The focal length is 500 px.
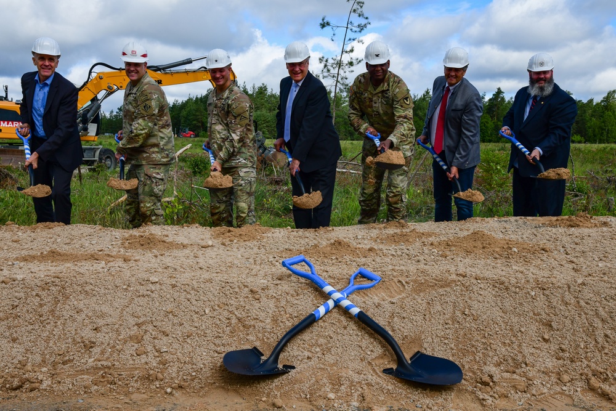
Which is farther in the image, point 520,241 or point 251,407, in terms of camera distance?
point 520,241

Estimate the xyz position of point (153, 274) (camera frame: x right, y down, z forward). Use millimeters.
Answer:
(-962, 430, 3123)

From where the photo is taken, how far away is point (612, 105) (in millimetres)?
36938

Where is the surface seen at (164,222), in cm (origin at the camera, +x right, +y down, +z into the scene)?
(-135, 16, 470)

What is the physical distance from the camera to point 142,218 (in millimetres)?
4637

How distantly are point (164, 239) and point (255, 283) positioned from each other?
4.19 feet

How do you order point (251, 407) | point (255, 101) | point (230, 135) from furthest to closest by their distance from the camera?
point (255, 101)
point (230, 135)
point (251, 407)

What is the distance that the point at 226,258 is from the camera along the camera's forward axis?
351 centimetres

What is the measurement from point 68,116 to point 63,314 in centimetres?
244

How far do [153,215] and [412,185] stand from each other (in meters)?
4.46

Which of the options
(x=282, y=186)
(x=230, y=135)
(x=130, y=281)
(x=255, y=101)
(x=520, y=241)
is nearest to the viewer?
(x=130, y=281)

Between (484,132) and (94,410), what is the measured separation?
115 ft

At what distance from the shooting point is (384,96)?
4.59 meters

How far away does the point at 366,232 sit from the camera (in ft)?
13.6

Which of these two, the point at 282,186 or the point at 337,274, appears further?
the point at 282,186

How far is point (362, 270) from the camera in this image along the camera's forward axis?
3082 millimetres

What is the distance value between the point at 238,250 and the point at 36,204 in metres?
2.37

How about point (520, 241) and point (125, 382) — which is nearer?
point (125, 382)

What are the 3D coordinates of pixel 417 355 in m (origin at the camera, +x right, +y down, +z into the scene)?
(0.57, 0.78, 2.62)

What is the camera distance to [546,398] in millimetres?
2461

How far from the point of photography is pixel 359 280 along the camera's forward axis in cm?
312

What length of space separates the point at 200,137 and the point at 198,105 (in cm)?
1629

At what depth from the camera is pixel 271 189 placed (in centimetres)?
704
